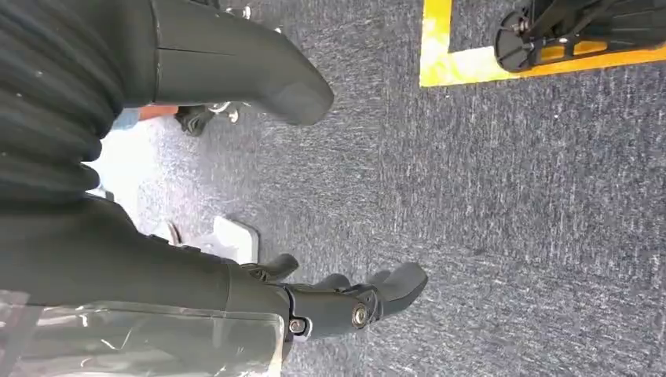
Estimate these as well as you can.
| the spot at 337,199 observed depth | 78.5 cm. |
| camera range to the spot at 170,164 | 142.6 cm. |
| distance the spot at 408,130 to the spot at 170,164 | 113.9 cm. |
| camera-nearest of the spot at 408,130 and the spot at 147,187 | The spot at 408,130. |
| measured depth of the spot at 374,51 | 68.9 cm. |
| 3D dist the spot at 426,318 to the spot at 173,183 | 117.4 cm. |
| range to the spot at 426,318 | 64.8 cm. |
